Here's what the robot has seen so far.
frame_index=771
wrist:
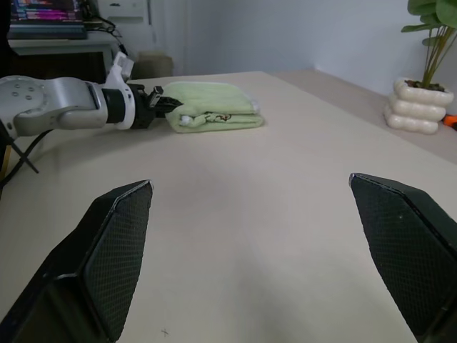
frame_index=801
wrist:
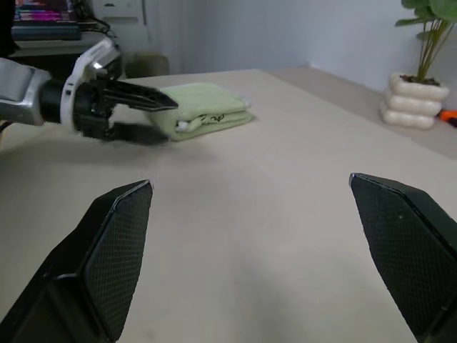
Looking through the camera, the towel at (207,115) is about 439 mm away.
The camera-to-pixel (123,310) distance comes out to 71 mm.
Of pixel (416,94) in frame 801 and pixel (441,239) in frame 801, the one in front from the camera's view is pixel (441,239) in frame 801.
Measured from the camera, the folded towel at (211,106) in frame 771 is 456 mm away.
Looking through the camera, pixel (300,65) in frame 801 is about 875 mm away.
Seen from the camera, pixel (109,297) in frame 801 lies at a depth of 64 mm.
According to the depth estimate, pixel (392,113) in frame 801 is 524 mm from the camera.
